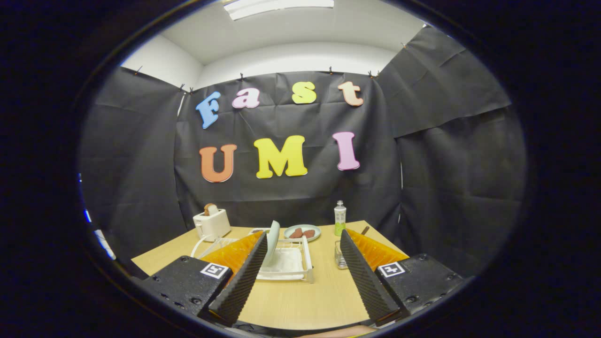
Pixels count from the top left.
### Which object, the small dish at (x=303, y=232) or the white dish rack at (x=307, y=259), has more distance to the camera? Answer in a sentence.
Ranking the small dish at (x=303, y=232) and the white dish rack at (x=307, y=259) by depth, the farther comes out as the small dish.

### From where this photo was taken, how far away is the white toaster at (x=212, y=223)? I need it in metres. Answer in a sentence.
The white toaster at (x=212, y=223) is at a depth of 0.639m.

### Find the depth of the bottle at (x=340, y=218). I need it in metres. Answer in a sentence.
The bottle at (x=340, y=218) appears at a camera distance of 0.717m.

